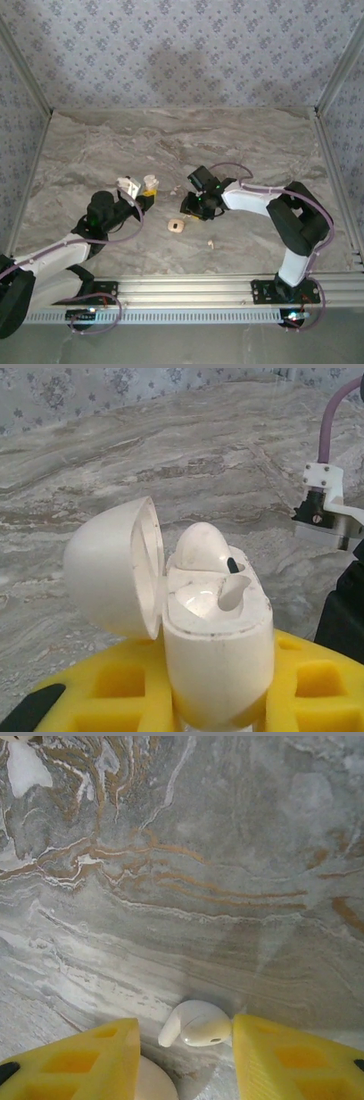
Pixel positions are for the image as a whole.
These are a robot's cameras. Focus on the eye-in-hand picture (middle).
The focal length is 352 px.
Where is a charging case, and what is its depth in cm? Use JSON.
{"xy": [213, 634], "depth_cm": 5.5}
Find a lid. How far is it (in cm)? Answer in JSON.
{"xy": [113, 567], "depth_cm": 5.8}
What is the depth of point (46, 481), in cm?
40.4
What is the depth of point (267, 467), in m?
0.464
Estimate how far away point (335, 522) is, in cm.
22.3
